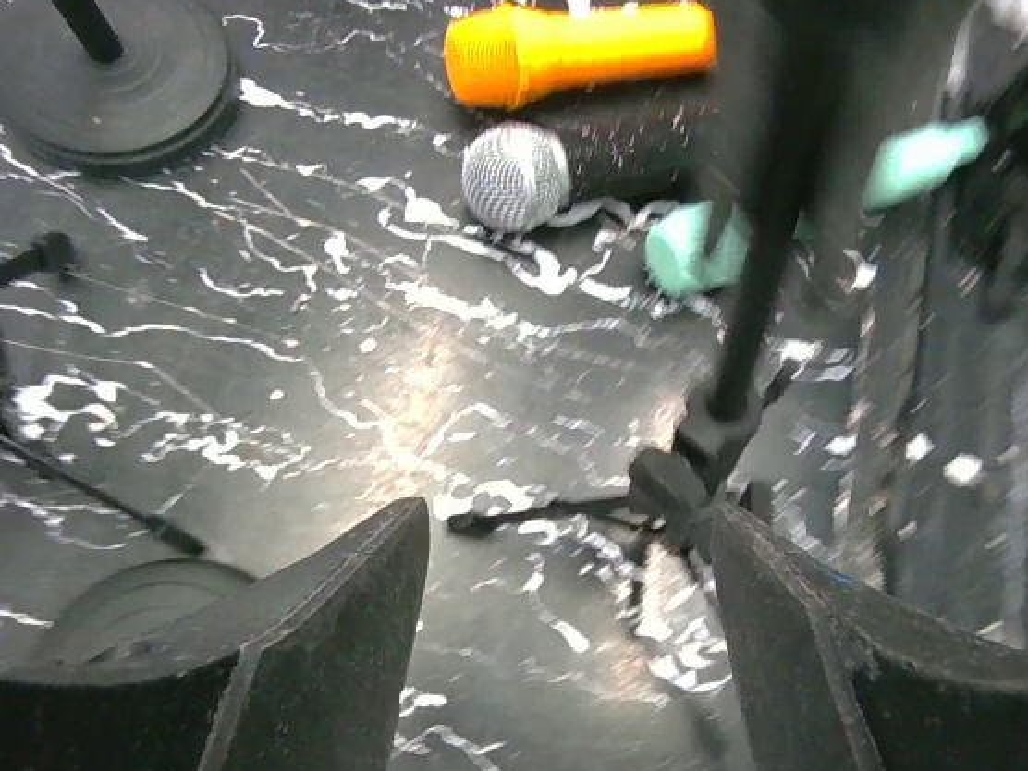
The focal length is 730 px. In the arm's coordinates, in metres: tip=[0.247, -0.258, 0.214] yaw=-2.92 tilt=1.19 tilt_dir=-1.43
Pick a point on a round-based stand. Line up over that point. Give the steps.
Round-based stand: at (137, 599)
Where the gripper would land: (493, 596)
Offset right in the image ≈ -0.147 m
Offset up in the image ≈ -0.006 m
Image right, in the arm's axes = (cos(yaw), sin(yaw)) = (cos(-2.92), sin(-2.92)) = (-0.976, -0.220)
Image up, in the arm's axes = (-sin(yaw), cos(yaw)) = (0.220, -0.976)
Move = offset right * image right + offset up * image up = -0.147 * (-0.976, -0.220) + (-0.006) * (0.220, -0.976) = (0.142, 0.038) m
Target = tip + move = (0.247, -0.258) + (0.142, 0.038) = (0.389, -0.220) m
Distance to move = sqrt(0.142^2 + 0.038^2) = 0.147 m
Lined up already (within 0.02 m)? 0.147 >= 0.02, so no
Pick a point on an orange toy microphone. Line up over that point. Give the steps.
Orange toy microphone: at (511, 56)
Where the gripper would land: (493, 596)
Offset right in the image ≈ -0.005 m (measured in the arm's xy plane; from this camera angle, the point appears right of the landing spot)
Offset up in the image ≈ 0.264 m
Image right, in the arm's axes = (cos(yaw), sin(yaw)) = (cos(-2.92), sin(-2.92)) = (-0.976, -0.220)
Image up, in the arm's axes = (-sin(yaw), cos(yaw)) = (0.220, -0.976)
Move = offset right * image right + offset up * image up = -0.005 * (-0.976, -0.220) + 0.264 * (0.220, -0.976) = (0.063, -0.257) m
Target = tip + move = (0.247, -0.258) + (0.063, -0.257) = (0.310, -0.515) m
Distance to move = sqrt(0.063^2 + (-0.257)^2) = 0.265 m
Lined up already (within 0.02 m)? 0.265 >= 0.02, so no
